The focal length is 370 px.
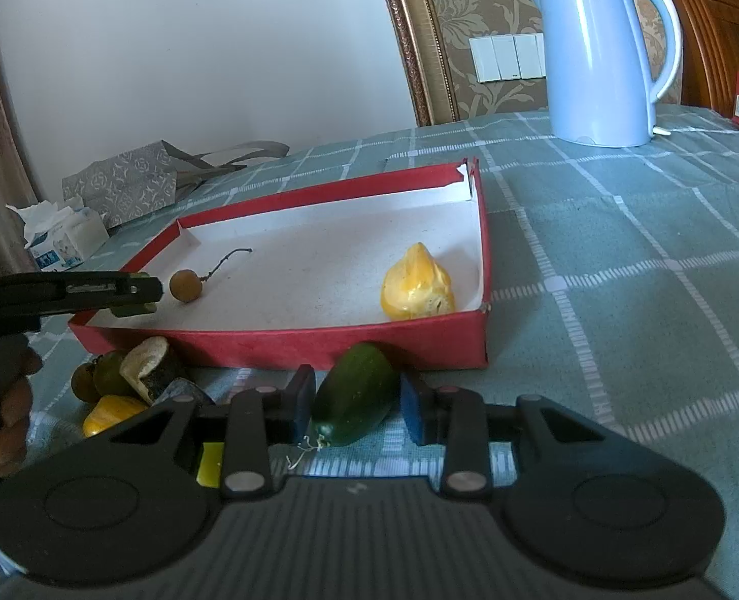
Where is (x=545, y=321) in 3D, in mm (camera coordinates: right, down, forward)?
(92, 12, 184)

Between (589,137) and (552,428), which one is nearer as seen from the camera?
(552,428)

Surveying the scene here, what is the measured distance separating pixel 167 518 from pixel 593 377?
0.167 meters

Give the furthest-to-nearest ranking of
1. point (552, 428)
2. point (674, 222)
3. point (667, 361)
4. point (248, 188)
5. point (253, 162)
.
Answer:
1. point (253, 162)
2. point (248, 188)
3. point (674, 222)
4. point (667, 361)
5. point (552, 428)

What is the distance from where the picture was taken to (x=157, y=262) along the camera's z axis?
34.8 cm

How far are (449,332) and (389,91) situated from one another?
72.2cm

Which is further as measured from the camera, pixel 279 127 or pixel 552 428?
pixel 279 127

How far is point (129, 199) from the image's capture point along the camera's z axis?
56.6 centimetres

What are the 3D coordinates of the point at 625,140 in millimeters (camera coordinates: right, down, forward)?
(315, -189, 354)

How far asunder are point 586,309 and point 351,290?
0.476ft

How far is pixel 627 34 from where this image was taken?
0.932 feet

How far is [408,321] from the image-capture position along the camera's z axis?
16.0 centimetres

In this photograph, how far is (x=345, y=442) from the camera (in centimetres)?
12.9

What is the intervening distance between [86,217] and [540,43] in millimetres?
893

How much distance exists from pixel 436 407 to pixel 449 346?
6.9 centimetres

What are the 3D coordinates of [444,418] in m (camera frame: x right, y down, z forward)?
(0.019, 0.031, 0.094)

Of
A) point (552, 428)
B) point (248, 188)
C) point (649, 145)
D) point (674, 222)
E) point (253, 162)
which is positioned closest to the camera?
point (552, 428)

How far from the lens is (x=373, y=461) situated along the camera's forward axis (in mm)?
145

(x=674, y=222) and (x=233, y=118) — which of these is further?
(x=233, y=118)

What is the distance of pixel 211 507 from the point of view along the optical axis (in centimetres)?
5.0

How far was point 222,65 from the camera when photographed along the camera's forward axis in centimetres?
69.7

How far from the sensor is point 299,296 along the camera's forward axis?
25.5 centimetres

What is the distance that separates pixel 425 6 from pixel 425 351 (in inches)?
26.11
